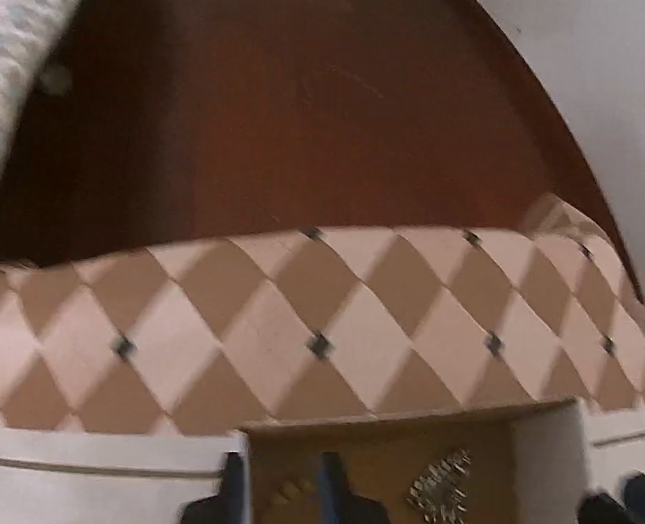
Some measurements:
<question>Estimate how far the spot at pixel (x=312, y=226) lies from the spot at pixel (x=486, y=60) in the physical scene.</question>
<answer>98.4 centimeters.</answer>
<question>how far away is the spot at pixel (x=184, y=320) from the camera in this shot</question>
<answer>25.2 centimeters.</answer>
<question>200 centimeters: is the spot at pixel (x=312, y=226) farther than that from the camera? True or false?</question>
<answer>False.</answer>
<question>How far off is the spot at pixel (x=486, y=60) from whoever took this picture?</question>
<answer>129.9 centimeters.</answer>
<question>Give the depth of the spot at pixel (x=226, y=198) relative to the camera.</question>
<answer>86.1 centimeters.</answer>
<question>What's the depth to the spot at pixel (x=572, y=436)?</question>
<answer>18.9 centimeters.</answer>
